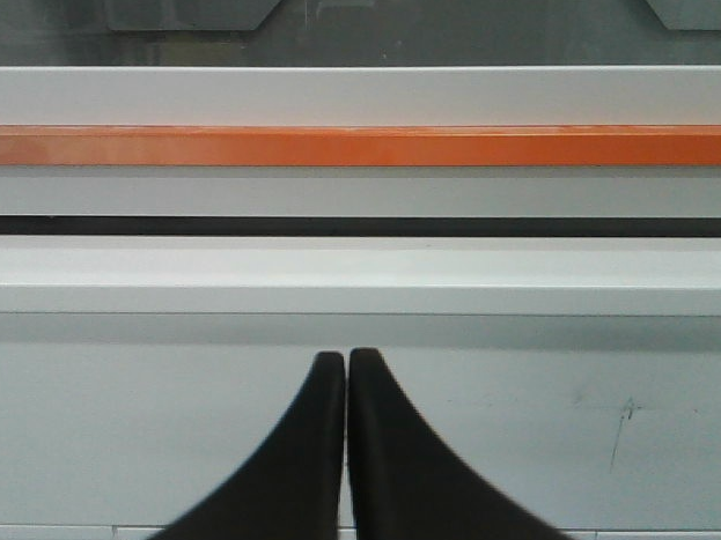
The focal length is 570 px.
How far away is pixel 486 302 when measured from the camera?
34.9 cm

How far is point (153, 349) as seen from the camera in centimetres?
36.8

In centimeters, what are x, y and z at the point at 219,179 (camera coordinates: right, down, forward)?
(-9.6, -6.1, 38.4)

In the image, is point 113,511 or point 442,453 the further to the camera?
point 113,511

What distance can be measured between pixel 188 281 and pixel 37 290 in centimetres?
9.1

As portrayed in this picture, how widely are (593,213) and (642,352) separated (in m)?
0.10

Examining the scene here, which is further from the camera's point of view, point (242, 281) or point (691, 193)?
point (691, 193)

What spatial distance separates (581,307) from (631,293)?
0.096 ft

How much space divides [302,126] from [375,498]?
32.7cm

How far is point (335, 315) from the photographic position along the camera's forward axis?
0.36 m

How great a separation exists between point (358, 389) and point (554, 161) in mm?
300

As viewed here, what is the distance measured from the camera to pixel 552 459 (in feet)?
1.34

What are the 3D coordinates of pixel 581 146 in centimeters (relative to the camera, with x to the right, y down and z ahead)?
(13.6, -7.6, 35.5)

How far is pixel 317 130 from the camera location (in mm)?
363

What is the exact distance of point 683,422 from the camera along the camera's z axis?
1.299ft

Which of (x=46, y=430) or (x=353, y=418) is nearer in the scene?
(x=353, y=418)

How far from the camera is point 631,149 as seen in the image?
0.36 metres

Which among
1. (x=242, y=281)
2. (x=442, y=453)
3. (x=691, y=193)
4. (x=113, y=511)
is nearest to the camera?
(x=442, y=453)

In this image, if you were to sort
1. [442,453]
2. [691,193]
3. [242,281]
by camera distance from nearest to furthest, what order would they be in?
1. [442,453]
2. [242,281]
3. [691,193]

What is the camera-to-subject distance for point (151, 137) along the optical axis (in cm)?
35.8

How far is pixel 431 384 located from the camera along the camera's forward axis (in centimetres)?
38.4

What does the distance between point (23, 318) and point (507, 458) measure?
1.087ft

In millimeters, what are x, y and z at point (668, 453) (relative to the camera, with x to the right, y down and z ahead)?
(210, 125, 406)
